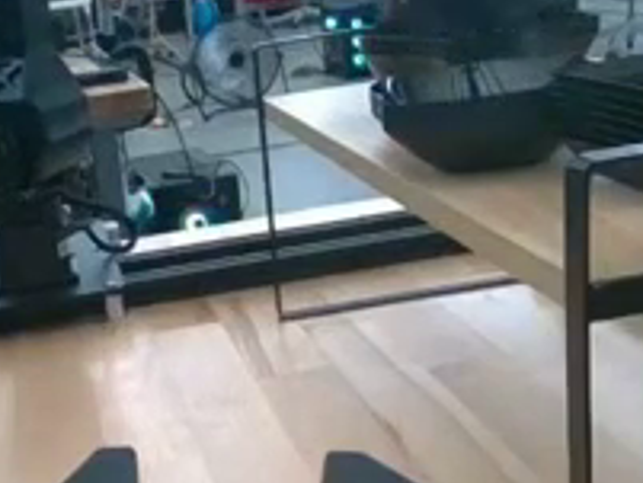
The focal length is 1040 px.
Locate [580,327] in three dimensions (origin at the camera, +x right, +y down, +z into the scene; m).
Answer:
(0.070, 0.025, 0.307)

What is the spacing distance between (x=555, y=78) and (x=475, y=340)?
27.0 centimetres

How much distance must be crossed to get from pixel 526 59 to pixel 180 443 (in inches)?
10.12

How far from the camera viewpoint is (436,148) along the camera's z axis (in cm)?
44.1

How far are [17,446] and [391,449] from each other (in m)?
0.204

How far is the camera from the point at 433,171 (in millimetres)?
443

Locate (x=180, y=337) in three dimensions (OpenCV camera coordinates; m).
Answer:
(-0.097, 0.065, 0.704)

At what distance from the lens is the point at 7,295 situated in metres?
0.738

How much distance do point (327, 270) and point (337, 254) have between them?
1.4 centimetres

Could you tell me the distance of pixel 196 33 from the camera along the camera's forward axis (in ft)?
11.597

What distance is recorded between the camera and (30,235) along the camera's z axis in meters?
0.736

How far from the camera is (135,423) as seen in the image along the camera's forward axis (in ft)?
1.882

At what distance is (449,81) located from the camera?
45.3 centimetres

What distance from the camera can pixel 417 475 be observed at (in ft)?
1.667

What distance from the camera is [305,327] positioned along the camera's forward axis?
0.702 metres

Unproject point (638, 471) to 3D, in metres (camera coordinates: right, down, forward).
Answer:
(0.142, 0.107, 0.502)

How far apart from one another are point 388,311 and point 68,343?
22.0cm
